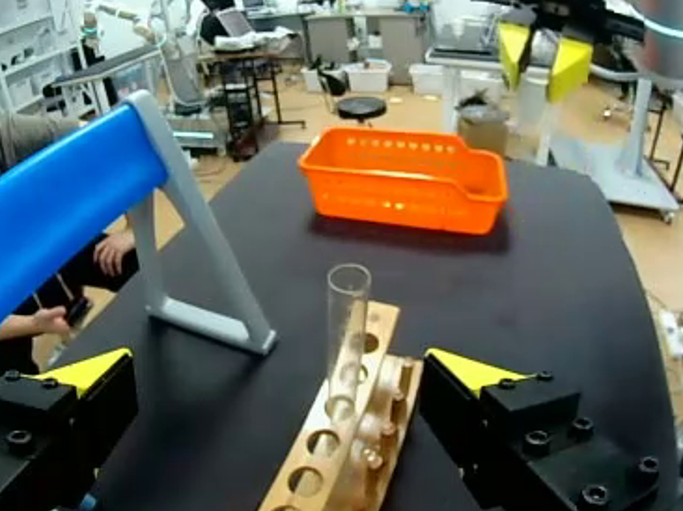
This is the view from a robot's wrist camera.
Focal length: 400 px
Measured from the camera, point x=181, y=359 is 39.5 centimetres away.
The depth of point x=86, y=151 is 21.9 centimetres.
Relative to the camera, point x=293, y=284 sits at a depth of 48.6 centimetres.
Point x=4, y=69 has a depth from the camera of 270.8 centimetres.
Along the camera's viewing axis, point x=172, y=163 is 28.5 centimetres out.
